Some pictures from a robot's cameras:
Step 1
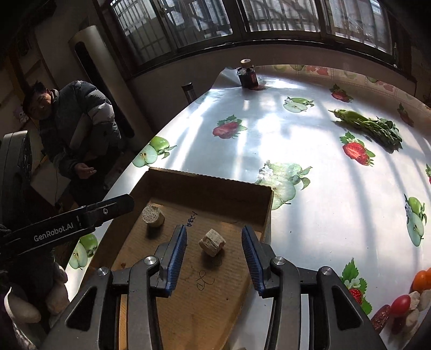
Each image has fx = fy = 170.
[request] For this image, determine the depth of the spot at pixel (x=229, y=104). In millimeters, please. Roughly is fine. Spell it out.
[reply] four hundred nine millimetres
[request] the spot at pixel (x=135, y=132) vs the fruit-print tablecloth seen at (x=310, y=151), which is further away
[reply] the spot at pixel (x=135, y=132)
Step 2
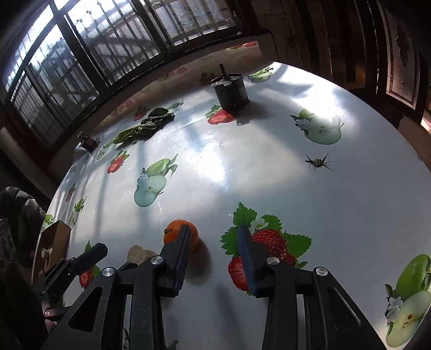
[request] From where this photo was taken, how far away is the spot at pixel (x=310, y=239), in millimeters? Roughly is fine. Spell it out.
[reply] one hundred eighteen millimetres
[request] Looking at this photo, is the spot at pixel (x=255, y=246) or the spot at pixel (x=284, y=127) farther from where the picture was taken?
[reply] the spot at pixel (x=284, y=127)
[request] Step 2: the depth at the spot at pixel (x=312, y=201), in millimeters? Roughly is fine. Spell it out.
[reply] one hundred thirty-seven millimetres
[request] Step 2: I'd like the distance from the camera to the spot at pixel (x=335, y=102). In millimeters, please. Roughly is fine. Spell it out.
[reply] one hundred sixty-five millimetres
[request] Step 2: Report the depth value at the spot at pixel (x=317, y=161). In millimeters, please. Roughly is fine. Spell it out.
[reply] one hundred fifty-six millimetres
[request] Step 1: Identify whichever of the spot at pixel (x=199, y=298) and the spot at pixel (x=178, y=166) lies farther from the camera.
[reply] the spot at pixel (x=178, y=166)
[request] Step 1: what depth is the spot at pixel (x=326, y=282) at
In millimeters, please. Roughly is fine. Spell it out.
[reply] fifty-five millimetres
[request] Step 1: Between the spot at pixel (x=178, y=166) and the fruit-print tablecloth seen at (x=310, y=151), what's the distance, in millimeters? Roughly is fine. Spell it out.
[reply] two hundred thirty-five millimetres
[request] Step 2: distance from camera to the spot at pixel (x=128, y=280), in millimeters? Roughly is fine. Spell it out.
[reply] sixty-four millimetres
